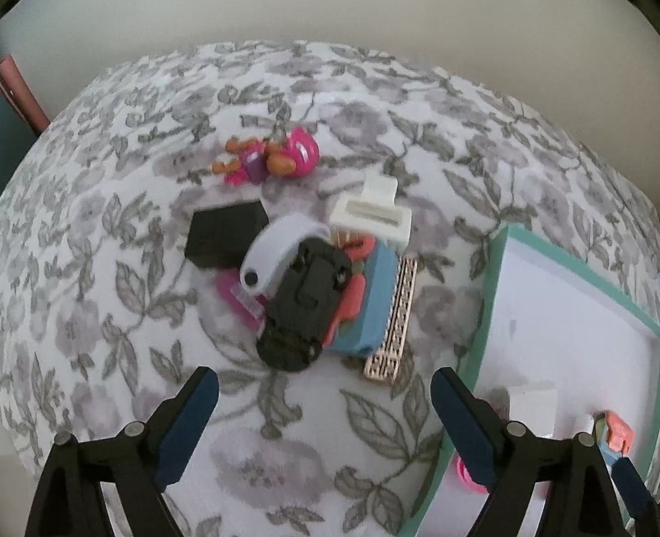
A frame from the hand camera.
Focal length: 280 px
I need to know which is nearer the camera, point (336, 436) or point (121, 99).
point (336, 436)
Now determine: point (318, 447) or point (134, 170), which is farther from the camera?
point (134, 170)
Say the depth of point (170, 370). Answer in centimetres. Just the number.
16.5
